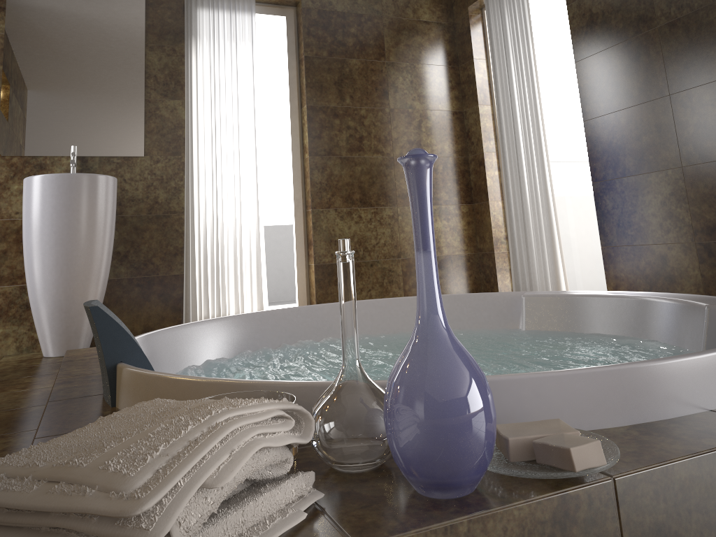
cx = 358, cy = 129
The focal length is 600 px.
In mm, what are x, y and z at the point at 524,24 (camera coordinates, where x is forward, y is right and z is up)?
(3929, 1084, 685)

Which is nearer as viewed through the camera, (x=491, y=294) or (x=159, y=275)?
(x=491, y=294)

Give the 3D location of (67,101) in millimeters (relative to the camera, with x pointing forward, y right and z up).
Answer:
(3550, -1707, 167)

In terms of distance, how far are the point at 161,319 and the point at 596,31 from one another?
299cm

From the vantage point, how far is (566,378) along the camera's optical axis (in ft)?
3.00

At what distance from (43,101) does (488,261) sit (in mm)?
3078

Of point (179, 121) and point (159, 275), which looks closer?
point (159, 275)

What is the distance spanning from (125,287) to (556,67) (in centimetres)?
328

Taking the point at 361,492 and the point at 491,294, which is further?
the point at 491,294

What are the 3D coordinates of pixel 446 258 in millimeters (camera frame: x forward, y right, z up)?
(4319, 632, -921)

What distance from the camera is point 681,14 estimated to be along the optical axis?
2921mm

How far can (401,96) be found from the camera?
446 centimetres

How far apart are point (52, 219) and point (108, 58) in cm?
112

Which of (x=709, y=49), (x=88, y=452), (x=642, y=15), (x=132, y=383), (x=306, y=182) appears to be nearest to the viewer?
(x=88, y=452)

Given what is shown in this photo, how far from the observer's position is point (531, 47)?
12.8 feet

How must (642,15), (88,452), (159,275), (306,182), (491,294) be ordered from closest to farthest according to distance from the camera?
1. (88,452)
2. (491,294)
3. (642,15)
4. (159,275)
5. (306,182)

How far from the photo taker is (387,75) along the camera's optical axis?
445cm

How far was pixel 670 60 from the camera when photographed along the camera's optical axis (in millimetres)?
2973

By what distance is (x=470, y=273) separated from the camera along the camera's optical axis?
4.37 metres

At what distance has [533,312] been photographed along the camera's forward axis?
2.33 metres

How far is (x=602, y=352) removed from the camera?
177 centimetres

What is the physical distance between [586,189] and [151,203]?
2.93 meters

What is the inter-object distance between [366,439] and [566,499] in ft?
0.80
